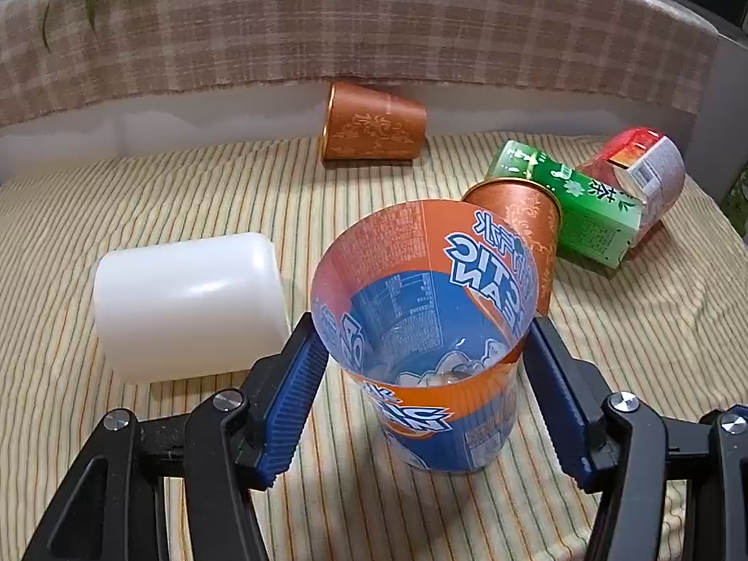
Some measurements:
4 centimetres of clearance, enough for the brown patterned paper cup near (365, 123)? Yes or no? -> no
From where the camera stands, is the brown patterned paper cup near (365, 123) or the striped cloth near (390, 556) closer? -> the striped cloth
Checking: how far is the large white cup near (200, 308) from my camera right now? Use cm. -> 15.4 centimetres
